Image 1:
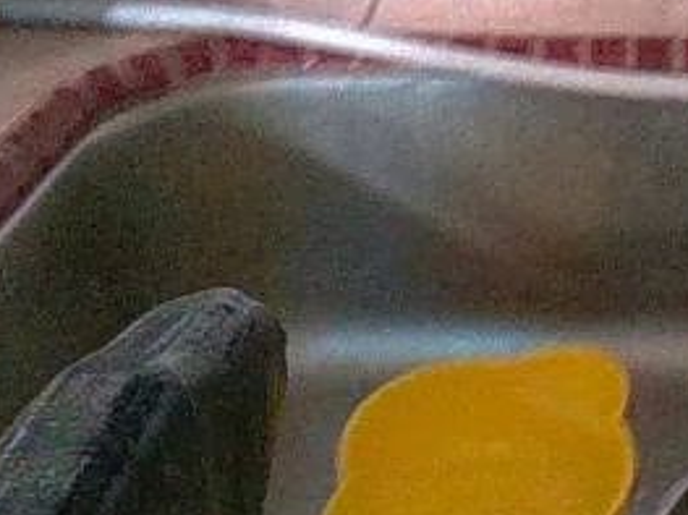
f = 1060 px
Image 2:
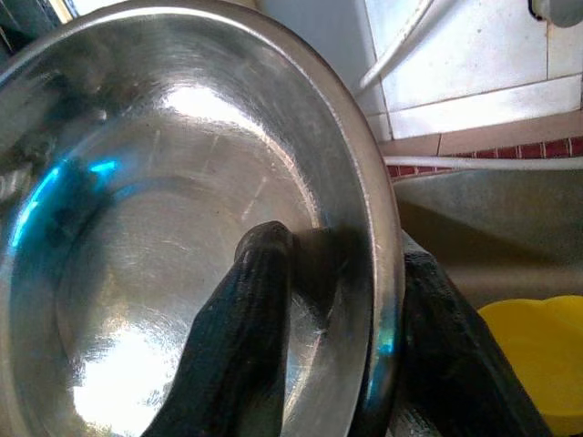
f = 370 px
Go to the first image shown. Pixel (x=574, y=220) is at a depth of 0.43 m.
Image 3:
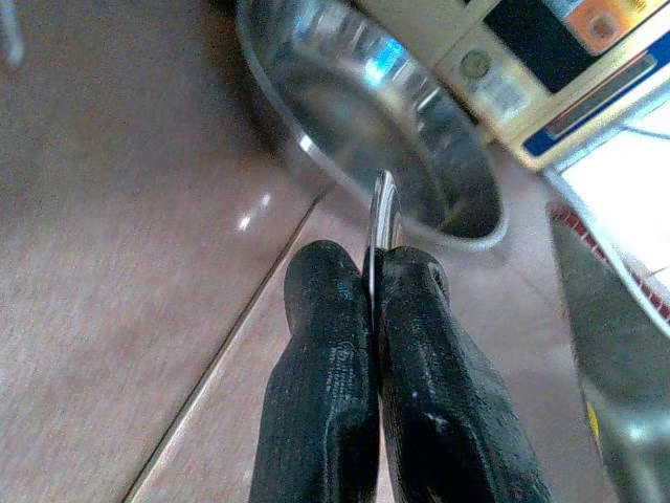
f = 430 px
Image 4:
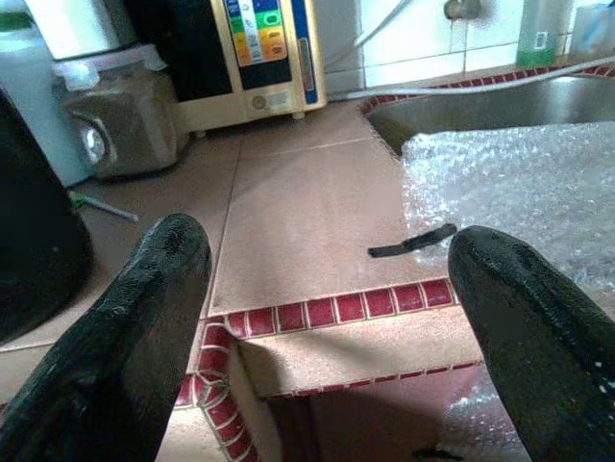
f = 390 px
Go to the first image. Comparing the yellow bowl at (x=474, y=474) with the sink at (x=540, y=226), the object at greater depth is the sink.
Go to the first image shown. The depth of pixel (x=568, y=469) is 0.35 m.
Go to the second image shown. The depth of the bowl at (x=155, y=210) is 0.13 m.
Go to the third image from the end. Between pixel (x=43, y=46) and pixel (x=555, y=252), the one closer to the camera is pixel (x=43, y=46).
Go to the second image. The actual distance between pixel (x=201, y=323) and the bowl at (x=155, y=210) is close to 0.08 m.
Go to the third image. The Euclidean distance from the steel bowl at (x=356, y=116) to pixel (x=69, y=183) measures 0.16 m.
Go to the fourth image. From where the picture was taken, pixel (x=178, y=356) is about 0.08 m away.
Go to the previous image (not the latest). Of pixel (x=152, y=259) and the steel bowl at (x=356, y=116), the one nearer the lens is pixel (x=152, y=259).
